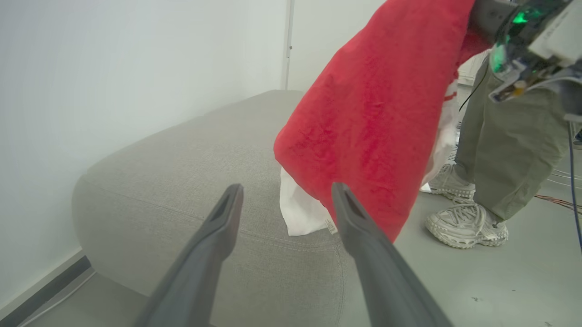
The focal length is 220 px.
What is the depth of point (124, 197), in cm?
36.2
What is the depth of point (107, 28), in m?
0.497
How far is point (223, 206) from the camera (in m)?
0.090
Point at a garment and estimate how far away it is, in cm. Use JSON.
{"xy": [512, 150], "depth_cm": 58.7}
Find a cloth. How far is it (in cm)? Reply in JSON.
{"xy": [354, 140], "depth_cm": 20.9}
